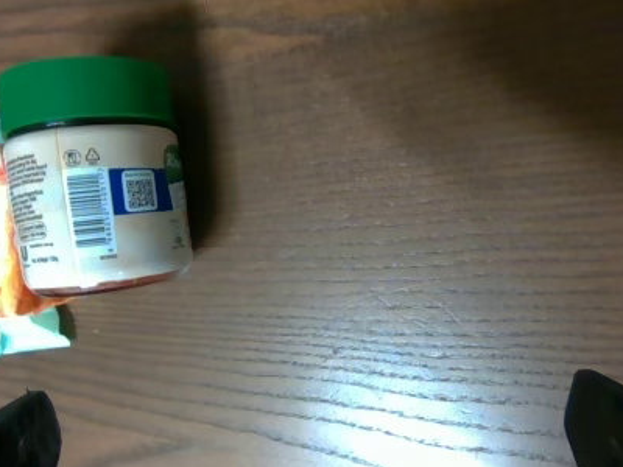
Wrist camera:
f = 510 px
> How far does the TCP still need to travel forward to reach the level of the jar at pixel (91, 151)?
Approximately 10.4 centimeters
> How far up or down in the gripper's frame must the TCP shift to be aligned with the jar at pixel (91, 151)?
Up 2.5 centimeters
